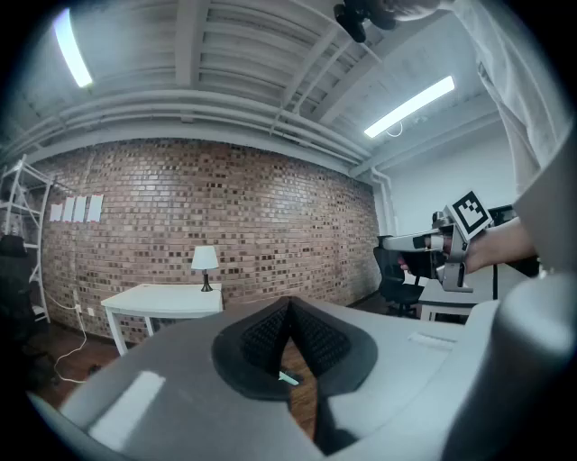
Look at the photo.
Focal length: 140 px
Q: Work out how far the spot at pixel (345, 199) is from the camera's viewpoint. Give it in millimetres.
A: 2288 millimetres
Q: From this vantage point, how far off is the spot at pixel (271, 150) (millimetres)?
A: 1718 millimetres
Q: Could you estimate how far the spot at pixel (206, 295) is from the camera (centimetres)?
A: 84.9 centimetres
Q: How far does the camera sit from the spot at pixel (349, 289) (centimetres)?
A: 202.8 centimetres
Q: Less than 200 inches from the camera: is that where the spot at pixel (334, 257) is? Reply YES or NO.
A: YES
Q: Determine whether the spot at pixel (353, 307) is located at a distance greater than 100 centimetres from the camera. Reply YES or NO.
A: YES
